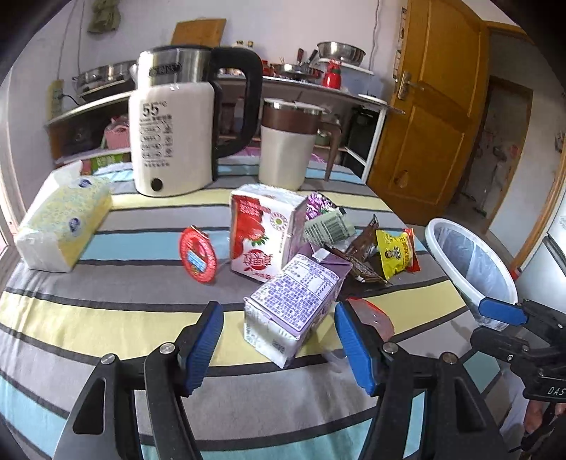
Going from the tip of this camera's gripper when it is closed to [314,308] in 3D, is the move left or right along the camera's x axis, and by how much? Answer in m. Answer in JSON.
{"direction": "right", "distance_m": 0.018}

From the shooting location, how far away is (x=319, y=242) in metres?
0.21

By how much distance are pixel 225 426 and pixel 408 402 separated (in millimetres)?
106

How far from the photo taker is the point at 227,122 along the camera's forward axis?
1.04 metres

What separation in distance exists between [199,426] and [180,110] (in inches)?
12.39

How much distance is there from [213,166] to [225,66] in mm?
162

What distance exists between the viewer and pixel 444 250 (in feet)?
1.26

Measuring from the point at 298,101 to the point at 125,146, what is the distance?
1003mm

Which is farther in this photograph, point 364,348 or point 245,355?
point 245,355

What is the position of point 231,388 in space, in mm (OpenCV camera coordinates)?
(-31, 90, 115)

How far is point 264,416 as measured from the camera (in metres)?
0.10

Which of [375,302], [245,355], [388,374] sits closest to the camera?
[388,374]

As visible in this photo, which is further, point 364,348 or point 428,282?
point 428,282

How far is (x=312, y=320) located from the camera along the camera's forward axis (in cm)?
10.9

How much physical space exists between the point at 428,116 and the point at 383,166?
0.46m

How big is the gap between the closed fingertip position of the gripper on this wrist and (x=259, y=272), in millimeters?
51

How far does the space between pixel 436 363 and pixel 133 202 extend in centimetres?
35.7

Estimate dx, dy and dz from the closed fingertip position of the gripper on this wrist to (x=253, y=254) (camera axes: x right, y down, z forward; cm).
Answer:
(-2.1, -2.9, 4.1)

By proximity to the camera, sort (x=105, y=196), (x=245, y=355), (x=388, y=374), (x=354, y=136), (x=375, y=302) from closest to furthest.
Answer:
(x=388, y=374)
(x=245, y=355)
(x=375, y=302)
(x=105, y=196)
(x=354, y=136)

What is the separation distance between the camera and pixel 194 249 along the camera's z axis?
6.57 inches

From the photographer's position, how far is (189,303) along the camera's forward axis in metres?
0.16

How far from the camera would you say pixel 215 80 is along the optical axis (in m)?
0.24

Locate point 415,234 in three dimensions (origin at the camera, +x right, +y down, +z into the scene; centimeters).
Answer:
(94.9, -9.2, 132.3)

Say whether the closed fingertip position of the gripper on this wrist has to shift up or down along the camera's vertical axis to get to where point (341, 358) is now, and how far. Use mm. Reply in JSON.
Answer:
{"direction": "down", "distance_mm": 47}

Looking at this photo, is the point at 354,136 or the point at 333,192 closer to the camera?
the point at 333,192

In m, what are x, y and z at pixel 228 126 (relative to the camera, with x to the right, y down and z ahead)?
(-0.291, -0.674, 1.058)

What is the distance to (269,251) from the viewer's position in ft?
0.54
